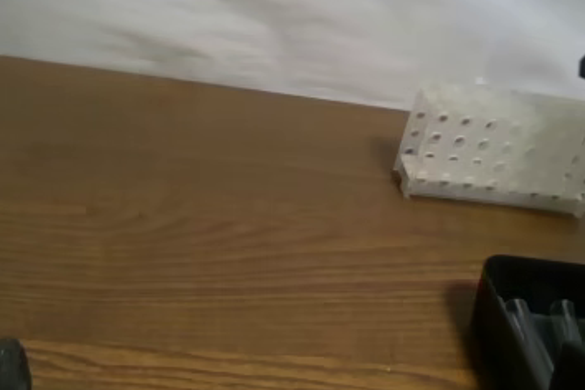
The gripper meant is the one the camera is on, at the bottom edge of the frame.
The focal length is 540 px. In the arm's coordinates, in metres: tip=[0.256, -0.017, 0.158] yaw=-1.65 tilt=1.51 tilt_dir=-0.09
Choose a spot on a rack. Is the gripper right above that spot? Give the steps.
Rack: pixel (506, 147)
Spot straight below the gripper: below the image
Error right in the image: about 0.201 m
Error up in the image: about 0.351 m
Image right, in the arm's axes = (cos(yaw), sin(yaw)) = (cos(-1.65), sin(-1.65)) = (-0.079, -0.997)
Image up, in the arm's axes = (-sin(yaw), cos(yaw)) = (0.997, -0.079)
Move = error right * image right + error up * image up = 0.201 * (-0.079, -0.997) + 0.351 * (0.997, -0.079) = (0.334, -0.228) m
Target = tip + move = (0.256, -0.017) + (0.334, -0.228) = (0.590, -0.245) m
Length of the move = sqrt(0.334^2 + (-0.228)^2) = 0.404 m
Lined up (within 0.02 m)? 0.404 >= 0.02, so no
